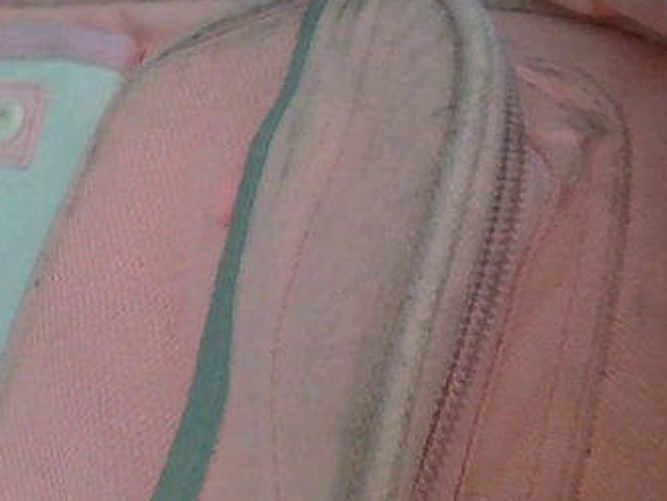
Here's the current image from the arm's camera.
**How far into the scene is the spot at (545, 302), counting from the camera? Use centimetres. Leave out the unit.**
12.3

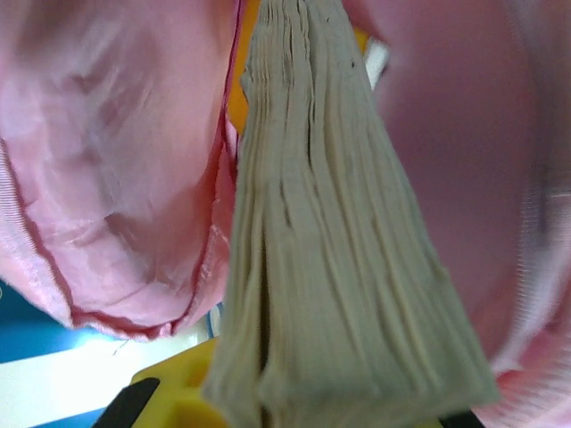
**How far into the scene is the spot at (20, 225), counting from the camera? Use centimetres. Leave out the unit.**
15.1

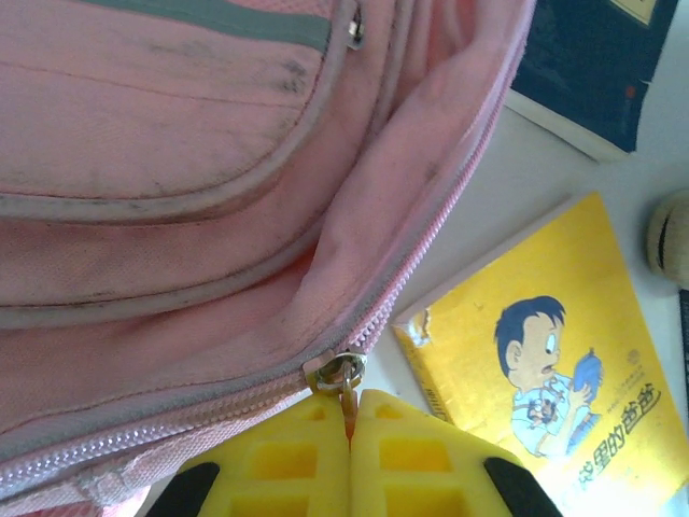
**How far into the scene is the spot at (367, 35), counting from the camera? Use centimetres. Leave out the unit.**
16.7

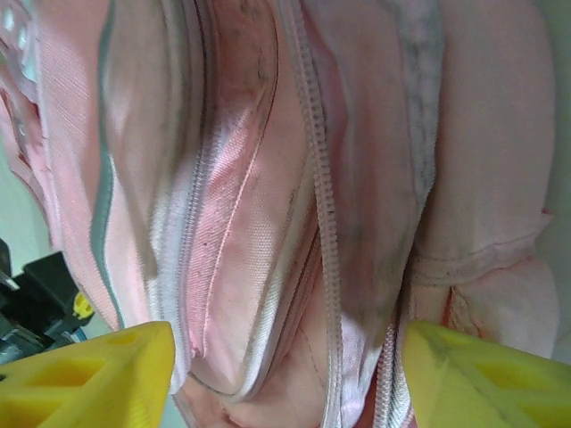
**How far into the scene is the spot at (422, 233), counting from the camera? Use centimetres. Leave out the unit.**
9.3

